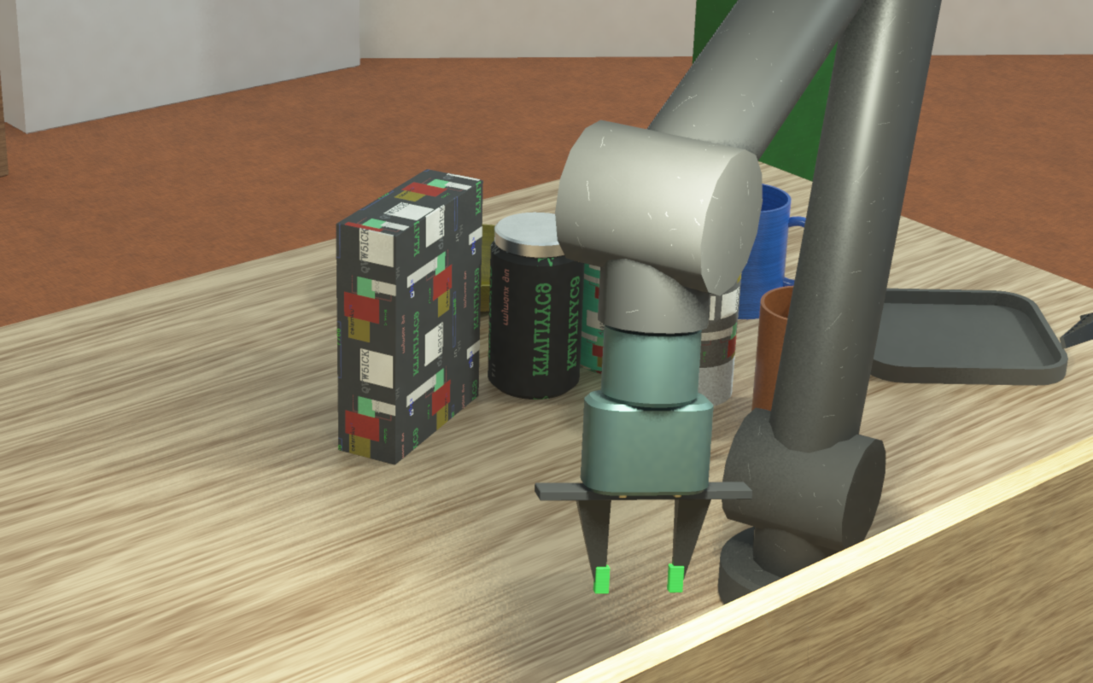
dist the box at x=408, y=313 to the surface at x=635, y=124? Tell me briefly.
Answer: It's about 2.97 metres.
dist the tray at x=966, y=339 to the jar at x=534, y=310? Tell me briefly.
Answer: It's about 0.46 metres.
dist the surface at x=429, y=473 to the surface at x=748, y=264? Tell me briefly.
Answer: It's about 0.45 metres.
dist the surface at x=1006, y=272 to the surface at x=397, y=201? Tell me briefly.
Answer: It's about 0.76 metres.
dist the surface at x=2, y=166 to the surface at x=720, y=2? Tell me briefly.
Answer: It's about 1.68 metres.
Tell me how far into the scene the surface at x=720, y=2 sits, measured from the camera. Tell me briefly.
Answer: Around 3.21 metres.
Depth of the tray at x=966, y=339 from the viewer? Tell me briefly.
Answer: Roughly 1.99 metres from the viewpoint.
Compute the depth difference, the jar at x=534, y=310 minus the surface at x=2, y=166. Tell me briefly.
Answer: I'd say -2.35 metres.
